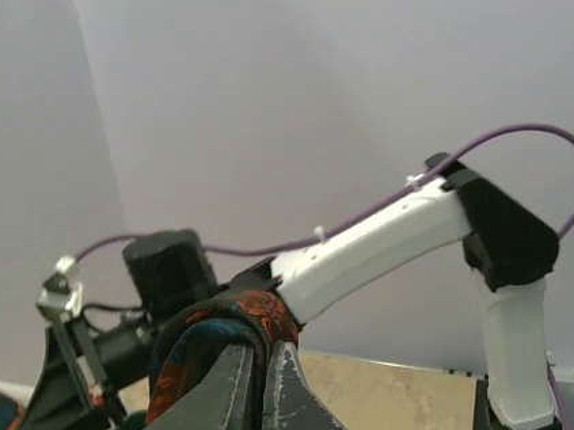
Looking at this photo, would you say the surface at x=242, y=183 is nearer to the camera than the surface at x=536, y=376?
Options: No | Yes
No
How far does the surface at x=240, y=422 lie from the point of view of this shot?
Options: 0.05 metres | 0.08 metres
0.08 metres
For this image, determine the depth of the surface at x=451, y=182.
Options: 0.91 metres | 1.78 metres | 0.46 metres
0.46 metres
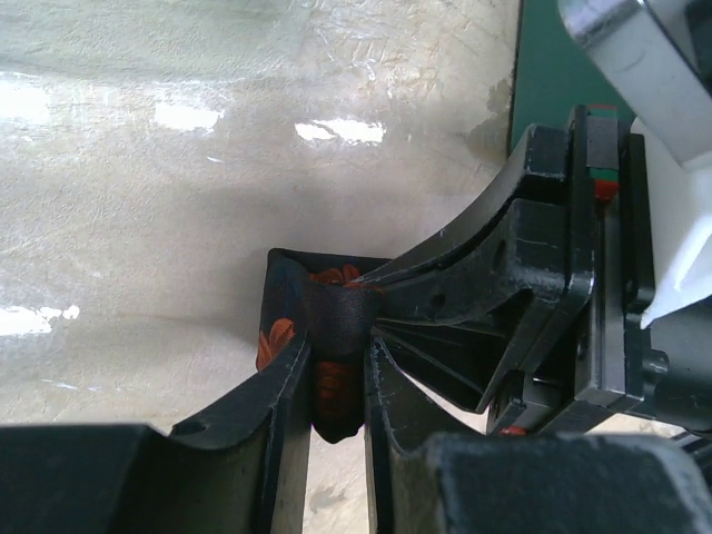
Looking at this photo, would you say the surface at x=614, y=253 is nearer to the camera than the surface at x=67, y=209?
Options: Yes | No
Yes
How far does the surface at x=256, y=38 lie from the point of view of this shot?
Options: 0.18 metres | 0.10 metres | 0.32 metres
0.18 metres
For this image, determine the depth of the surface at x=292, y=396.
Options: 0.19 metres | 0.10 metres
0.10 metres
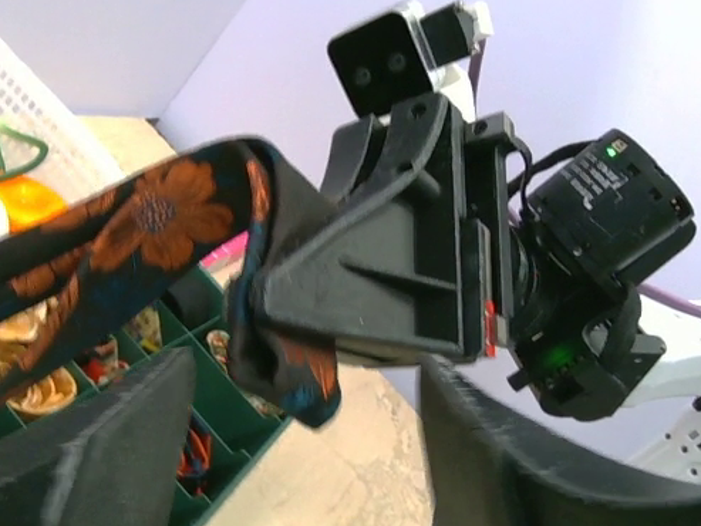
Looking at this photo, would you say the surface at x=282, y=407 is nearer to the camera than the surface at x=442, y=201?
Options: No | Yes
Yes
How far does the surface at x=26, y=508 lie from the point of view of this shot?
Options: 0.15 metres | 0.07 metres | 0.10 metres
0.07 metres
For this image, determine the depth of the surface at x=259, y=81.
Options: 0.44 metres | 3.32 metres | 0.86 metres | 1.69 metres
0.86 metres
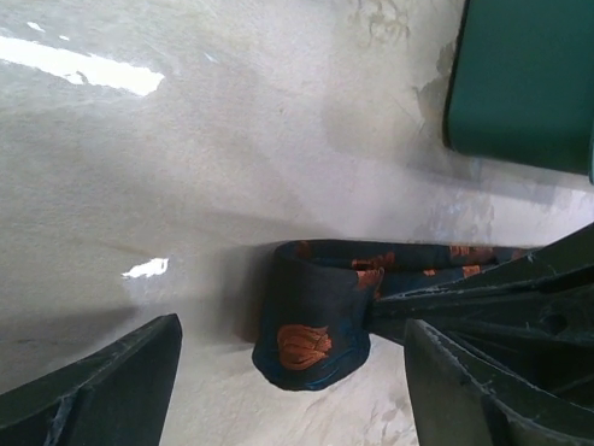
Looking at this photo, would you say the surface at x=39, y=144 is nearer to the camera than the surface at x=524, y=60?
Options: No | Yes
Yes
How far does the surface at x=217, y=394 lie from the point of view of this shot?
Options: 0.33 metres | 0.19 metres
0.19 metres
For this image, determine the depth of the surface at x=107, y=213.
Options: 0.14 metres | 0.06 metres | 0.09 metres
0.14 metres
